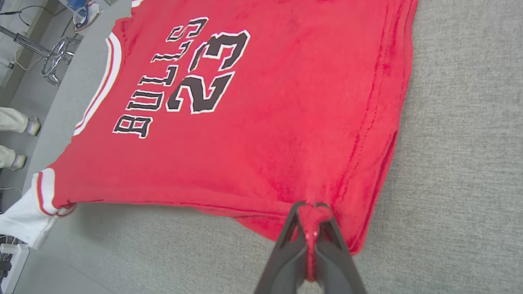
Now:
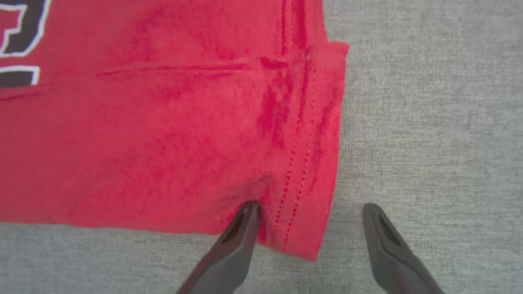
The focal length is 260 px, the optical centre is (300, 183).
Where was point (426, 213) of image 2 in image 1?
[478, 161]
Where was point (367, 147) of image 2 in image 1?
[435, 116]
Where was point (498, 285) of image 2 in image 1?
out of view
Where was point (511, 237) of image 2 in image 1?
out of view
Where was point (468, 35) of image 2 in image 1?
[521, 39]
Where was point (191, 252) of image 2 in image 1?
hidden
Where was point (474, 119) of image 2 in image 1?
[522, 96]
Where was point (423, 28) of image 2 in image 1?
[484, 38]
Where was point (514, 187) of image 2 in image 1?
out of view
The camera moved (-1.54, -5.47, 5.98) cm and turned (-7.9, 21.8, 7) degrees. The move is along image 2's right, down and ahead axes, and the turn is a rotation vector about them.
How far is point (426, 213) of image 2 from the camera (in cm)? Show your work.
In image 1: (478, 161)
Lens distortion: small
Without the rotation = (478, 161) rotated by (7.9, -21.8, -7) degrees = (355, 117)
Disparity in y = 117 - 213 = -96 px
Pixels from centre = 117 - 183 = -66 px
Depth = (focal length × move down - pixels from centre × move ahead) / disparity = (260 × (-5.47) - (-66) × 5.98) / (-96) = (-1422.2 - (-394.68)) / (-96) = -1027.52 / (-96) = 10.7 cm
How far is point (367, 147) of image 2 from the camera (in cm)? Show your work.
In image 1: (435, 116)
Lens distortion: small
Without the rotation = (435, 116) rotated by (7.9, -21.8, -7) degrees = (319, 76)
Disparity in y = 76 - 147 = -71 px
Pixels from centre = 76 - 183 = -107 px
Depth = (focal length × move down - pixels from centre × move ahead) / disparity = (260 × (-5.47) - (-107) × 5.98) / (-71) = (-1422.2 - (-639.86)) / (-71) = -782.34 / (-71) = 11.0 cm
